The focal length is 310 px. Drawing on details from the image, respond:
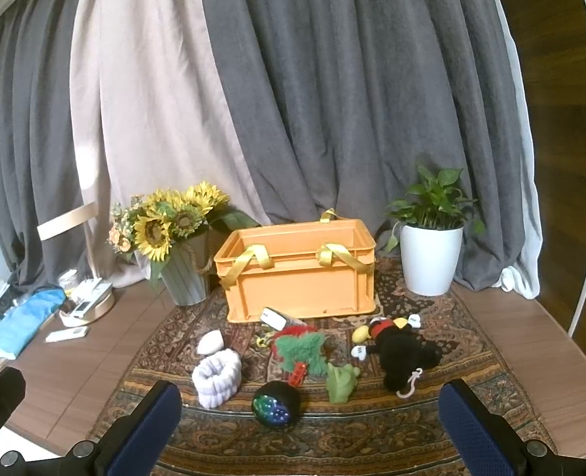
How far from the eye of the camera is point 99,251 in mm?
834

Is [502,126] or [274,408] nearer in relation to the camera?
[274,408]

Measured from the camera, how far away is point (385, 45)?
0.610 meters

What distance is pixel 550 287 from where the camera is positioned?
0.489m

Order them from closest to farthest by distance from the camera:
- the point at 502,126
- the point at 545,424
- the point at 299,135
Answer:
1. the point at 545,424
2. the point at 502,126
3. the point at 299,135

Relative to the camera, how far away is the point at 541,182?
0.511m

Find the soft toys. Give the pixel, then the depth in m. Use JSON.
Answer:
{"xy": [306, 352], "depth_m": 0.429}

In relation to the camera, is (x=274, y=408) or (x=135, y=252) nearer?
(x=274, y=408)

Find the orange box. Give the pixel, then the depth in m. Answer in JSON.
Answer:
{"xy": [301, 271], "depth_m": 0.557}

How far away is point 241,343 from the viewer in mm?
535

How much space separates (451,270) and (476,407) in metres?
0.598

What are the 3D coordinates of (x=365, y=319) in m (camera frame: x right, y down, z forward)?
(0.138, 0.152, 0.563)

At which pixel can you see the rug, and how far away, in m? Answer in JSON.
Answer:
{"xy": [356, 443], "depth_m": 0.308}

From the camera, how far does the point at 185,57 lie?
2.106 ft

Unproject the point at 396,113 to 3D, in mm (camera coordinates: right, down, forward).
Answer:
(235, -300, 665)

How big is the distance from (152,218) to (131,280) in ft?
1.403

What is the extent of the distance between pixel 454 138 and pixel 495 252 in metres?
0.263

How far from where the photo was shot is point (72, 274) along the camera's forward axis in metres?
0.777

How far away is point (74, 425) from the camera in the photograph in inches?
13.62

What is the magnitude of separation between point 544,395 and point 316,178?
65.1cm
